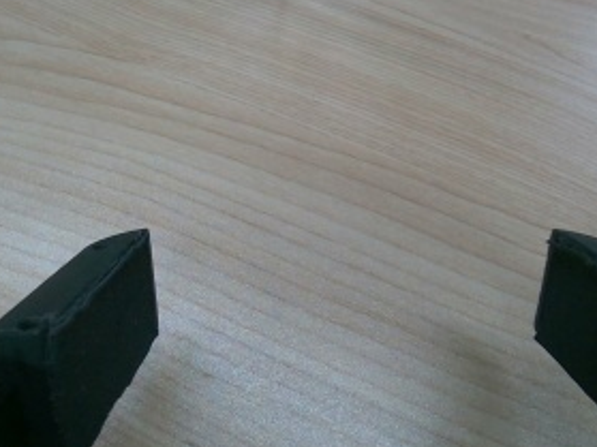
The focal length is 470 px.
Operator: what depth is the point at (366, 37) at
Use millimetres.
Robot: About 185 millimetres.
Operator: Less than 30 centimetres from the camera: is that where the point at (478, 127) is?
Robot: Yes.
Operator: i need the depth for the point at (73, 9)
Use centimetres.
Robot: About 18.6 centimetres.
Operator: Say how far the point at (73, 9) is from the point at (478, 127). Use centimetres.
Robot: About 16.3 centimetres.
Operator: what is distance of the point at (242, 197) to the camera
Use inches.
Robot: About 5.4 inches.
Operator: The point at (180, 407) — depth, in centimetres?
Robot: About 10.4 centimetres.
